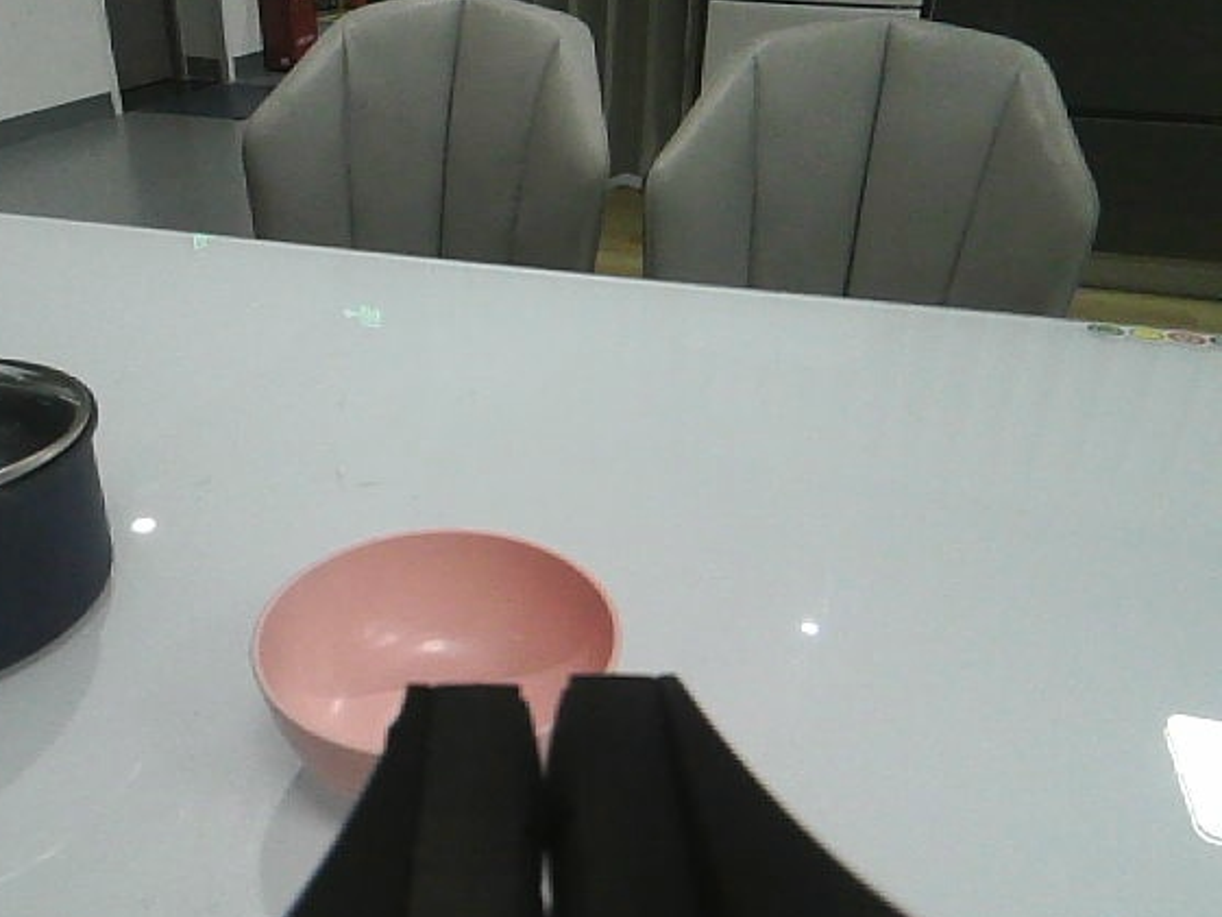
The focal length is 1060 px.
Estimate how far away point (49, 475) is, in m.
0.441
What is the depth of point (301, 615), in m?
0.418
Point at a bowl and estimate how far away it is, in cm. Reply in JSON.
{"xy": [449, 606], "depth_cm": 45.3}
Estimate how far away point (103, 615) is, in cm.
49.4
